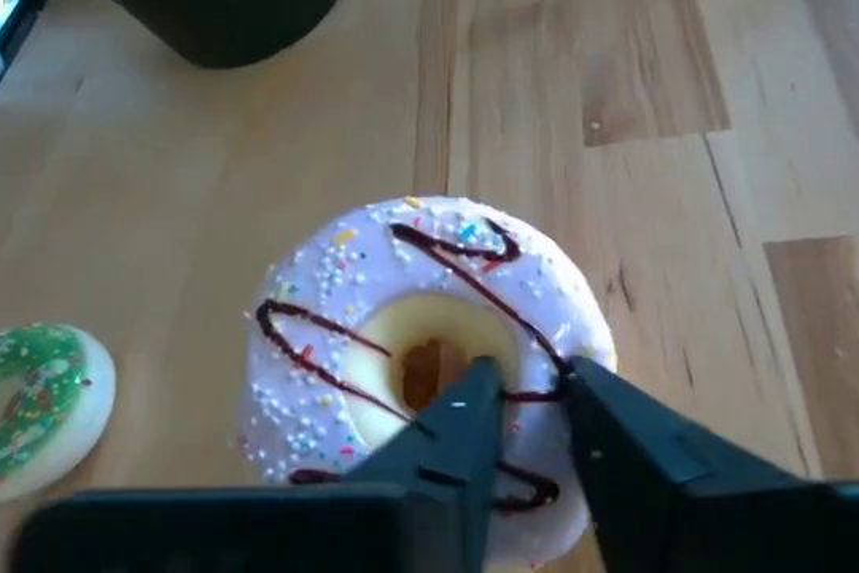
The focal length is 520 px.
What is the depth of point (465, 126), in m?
0.18
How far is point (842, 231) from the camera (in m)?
0.13
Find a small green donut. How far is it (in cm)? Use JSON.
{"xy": [29, 397], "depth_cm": 14.3}
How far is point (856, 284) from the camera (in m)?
0.13
